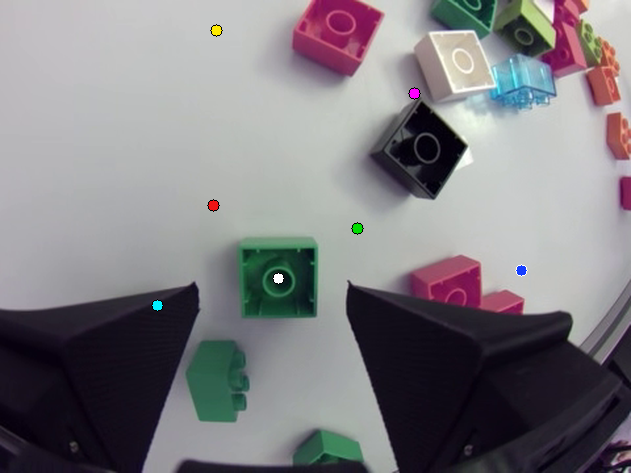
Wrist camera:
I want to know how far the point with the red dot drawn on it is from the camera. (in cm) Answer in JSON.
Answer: {"estimate_cm": 13.2}
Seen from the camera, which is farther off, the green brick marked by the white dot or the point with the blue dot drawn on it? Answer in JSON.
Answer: {"estimate": "point with the blue dot drawn on it"}
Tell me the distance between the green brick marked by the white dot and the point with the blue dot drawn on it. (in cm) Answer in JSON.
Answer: {"estimate_cm": 15.5}
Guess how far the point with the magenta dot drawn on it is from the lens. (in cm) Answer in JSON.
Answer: {"estimate_cm": 13.4}
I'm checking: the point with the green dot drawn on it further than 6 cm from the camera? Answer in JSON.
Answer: {"estimate": true}
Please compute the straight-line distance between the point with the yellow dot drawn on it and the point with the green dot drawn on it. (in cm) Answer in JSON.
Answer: {"estimate_cm": 12.2}
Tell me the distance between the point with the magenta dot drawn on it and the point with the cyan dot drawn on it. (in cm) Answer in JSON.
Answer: {"estimate_cm": 14.6}
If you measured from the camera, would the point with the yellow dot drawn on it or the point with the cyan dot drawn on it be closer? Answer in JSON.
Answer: {"estimate": "point with the cyan dot drawn on it"}
